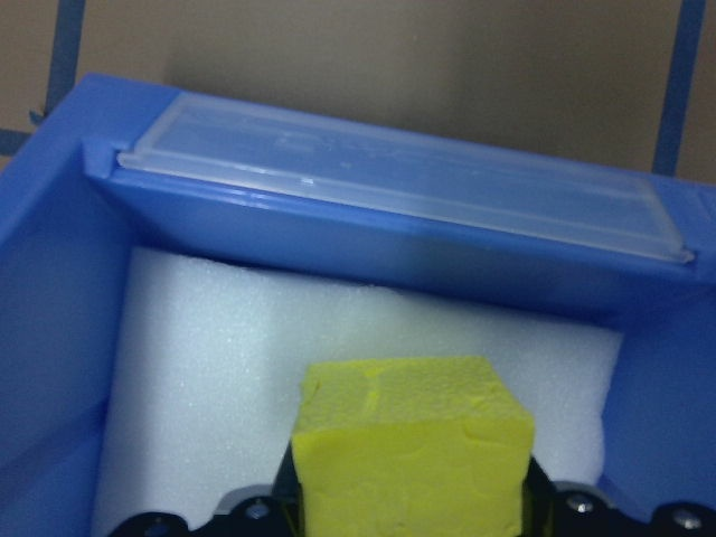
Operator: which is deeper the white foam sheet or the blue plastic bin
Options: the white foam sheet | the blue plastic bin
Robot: the white foam sheet
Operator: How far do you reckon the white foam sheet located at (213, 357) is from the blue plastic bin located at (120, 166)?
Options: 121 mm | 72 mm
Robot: 72 mm
